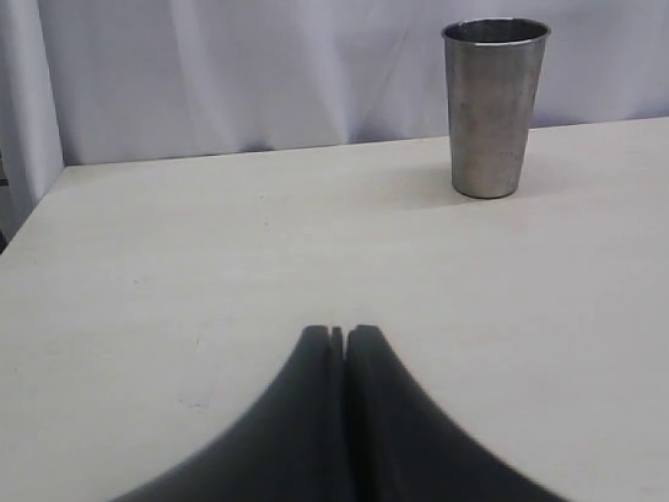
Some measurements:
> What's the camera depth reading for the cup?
19.5 inches
